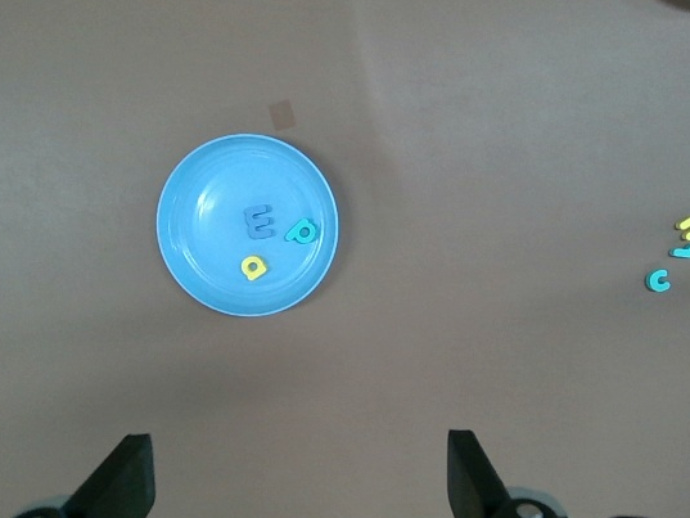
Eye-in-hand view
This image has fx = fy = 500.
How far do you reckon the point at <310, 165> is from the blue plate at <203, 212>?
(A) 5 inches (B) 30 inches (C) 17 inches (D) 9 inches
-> (A) 5 inches
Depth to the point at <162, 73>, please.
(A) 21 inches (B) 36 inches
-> (A) 21 inches
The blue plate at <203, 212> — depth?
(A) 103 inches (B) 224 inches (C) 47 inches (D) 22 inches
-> (D) 22 inches
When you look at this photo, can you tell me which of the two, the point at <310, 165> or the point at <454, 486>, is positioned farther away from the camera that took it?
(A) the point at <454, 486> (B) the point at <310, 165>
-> (B) the point at <310, 165>
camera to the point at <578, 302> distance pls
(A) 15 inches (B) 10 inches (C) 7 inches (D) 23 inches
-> (D) 23 inches
